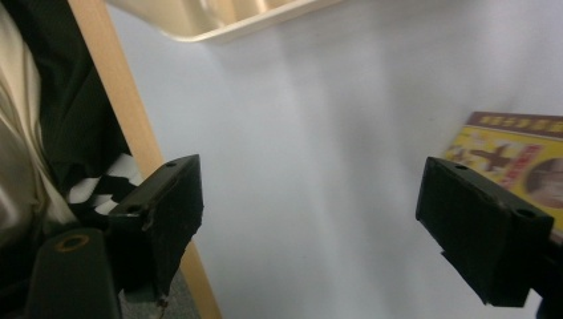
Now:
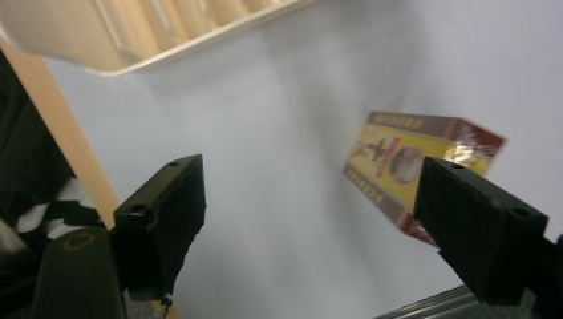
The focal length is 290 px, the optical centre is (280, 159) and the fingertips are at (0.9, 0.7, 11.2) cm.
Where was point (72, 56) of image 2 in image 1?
[145, 14]
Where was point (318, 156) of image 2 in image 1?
[399, 158]
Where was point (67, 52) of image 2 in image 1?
[143, 9]
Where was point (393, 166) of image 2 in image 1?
[532, 182]
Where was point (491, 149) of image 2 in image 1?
out of view
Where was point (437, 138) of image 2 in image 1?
out of view
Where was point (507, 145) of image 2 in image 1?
out of view
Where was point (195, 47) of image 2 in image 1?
[276, 18]
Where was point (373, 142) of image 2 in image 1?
[484, 149]
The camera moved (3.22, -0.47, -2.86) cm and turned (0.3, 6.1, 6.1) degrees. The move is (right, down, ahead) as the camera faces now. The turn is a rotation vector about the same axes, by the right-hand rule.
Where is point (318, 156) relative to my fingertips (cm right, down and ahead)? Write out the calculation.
In image 1: (399, 158)
Lens distortion: small
Without the rotation = (399, 158) rotated by (-0.3, -6.1, -6.1) degrees = (364, 149)
Parallax in x = 364 − 318 = 46 px
Pixels from centre = 364 − 280 = 84 px
Depth = (focal length × move right − pixels from centre × move ahead) ÷ parallax = (290 × 3.22 − 84 × (-2.86)) ÷ 46 = (933.8 − (-240.24)) ÷ 46 = 1174.04 ÷ 46 = 25.5 cm
Right of the camera = (x − centre x) × depth ÷ focal length = (318 − 280) × 25.5 ÷ 290 = 3.3 cm
Down from the camera = (y − centre y) × depth ÷ focal length = (156 − 159) × 25.5 ÷ 290 = -0.3 cm
From the fingertips = (right, down, depth) − fingertips = (3.3, -0.3, 25.5) − (0.9, 0.7, 11.2) = (2.4, -1.0, 14.3) cm
Between the fingers? no
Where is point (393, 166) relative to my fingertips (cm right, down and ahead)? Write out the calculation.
In image 1: (532, 182)
Lens distortion: small
Without the rotation = (532, 182) rotated by (-0.3, -6.1, -6.1) degrees = (483, 158)
Parallax in x = 483 − 393 = 90 px
Pixels from centre = 483 − 280 = 203 px
Depth = (focal length × move right − pixels from centre × move ahead) ÷ parallax = (290 × 3.22 − 203 × (-2.86)) ÷ 90 = (933.8 − (-580.58)) ÷ 90 = 1514.38 ÷ 90 = 16.8 cm
Right of the camera = (x − centre x) × depth ÷ focal length = (393 − 280) × 16.8 ÷ 290 = 6.5 cm
Down from the camera = (y − centre y) × depth ÷ focal length = (166 − 159) × 16.8 ÷ 290 = 0.4 cm
From the fingertips = (right, down, depth) − fingertips = (6.5, 0.4, 16.8) − (0.9, 0.7, 11.2) = (5.6, -0.3, 5.6) cm
Between the fingers? no
